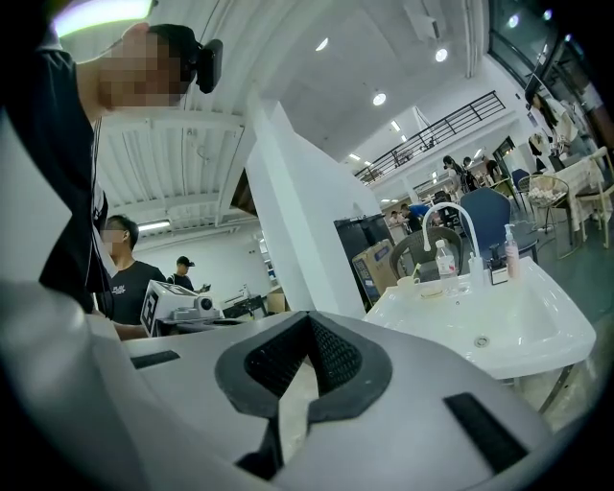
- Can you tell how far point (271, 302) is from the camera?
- 79.6in
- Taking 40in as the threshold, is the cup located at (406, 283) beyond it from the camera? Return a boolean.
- false
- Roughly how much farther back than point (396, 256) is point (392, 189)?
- 158.8in
